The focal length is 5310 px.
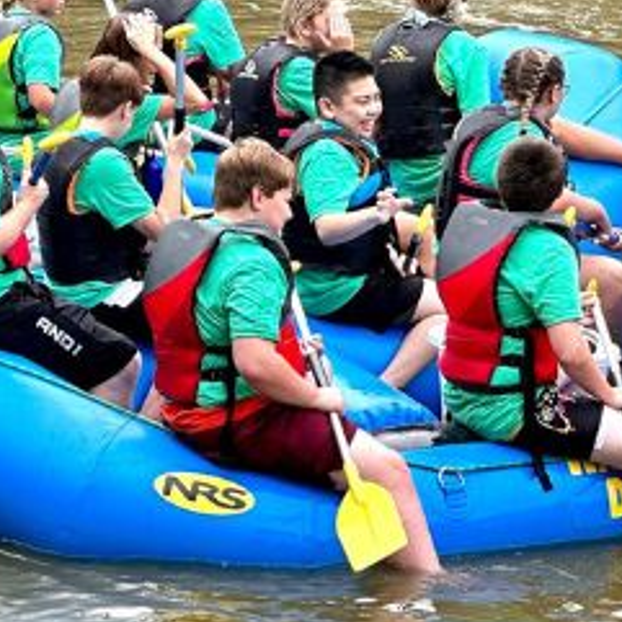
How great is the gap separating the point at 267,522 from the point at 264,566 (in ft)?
0.44

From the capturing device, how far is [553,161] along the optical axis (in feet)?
46.6

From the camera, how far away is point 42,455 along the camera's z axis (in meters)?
14.3

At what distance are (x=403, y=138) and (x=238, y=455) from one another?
4216mm

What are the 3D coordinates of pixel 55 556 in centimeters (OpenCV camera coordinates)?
(-69, 66, 1439)

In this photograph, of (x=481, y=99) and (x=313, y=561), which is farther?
(x=481, y=99)

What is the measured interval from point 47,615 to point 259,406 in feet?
2.93

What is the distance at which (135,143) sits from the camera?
1674 centimetres

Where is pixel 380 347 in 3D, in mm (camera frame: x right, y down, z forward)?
(220, 114, 16746)

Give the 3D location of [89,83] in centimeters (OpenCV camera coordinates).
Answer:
(-64, -65, 1529)

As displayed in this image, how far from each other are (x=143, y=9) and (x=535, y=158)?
591cm

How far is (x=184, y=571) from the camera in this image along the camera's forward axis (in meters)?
14.2

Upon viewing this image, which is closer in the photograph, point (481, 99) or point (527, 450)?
point (527, 450)

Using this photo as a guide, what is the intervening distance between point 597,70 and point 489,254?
617 centimetres

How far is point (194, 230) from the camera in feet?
45.5

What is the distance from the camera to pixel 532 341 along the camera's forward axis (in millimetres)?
14416

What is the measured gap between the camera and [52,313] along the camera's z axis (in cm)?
1499

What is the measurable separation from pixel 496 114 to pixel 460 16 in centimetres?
226

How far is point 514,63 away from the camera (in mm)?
16500

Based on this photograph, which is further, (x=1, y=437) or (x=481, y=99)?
(x=481, y=99)

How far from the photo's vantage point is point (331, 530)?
14227 millimetres
